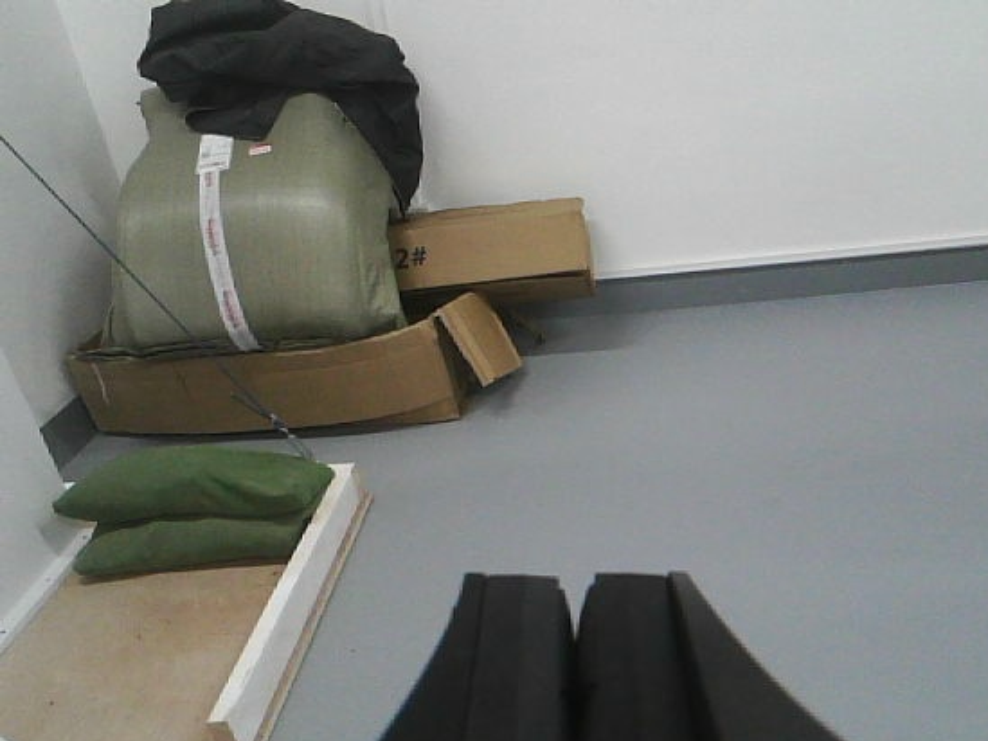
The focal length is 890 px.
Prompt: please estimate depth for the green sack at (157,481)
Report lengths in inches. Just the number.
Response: 63.6

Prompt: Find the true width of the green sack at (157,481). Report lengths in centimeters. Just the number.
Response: 12.5

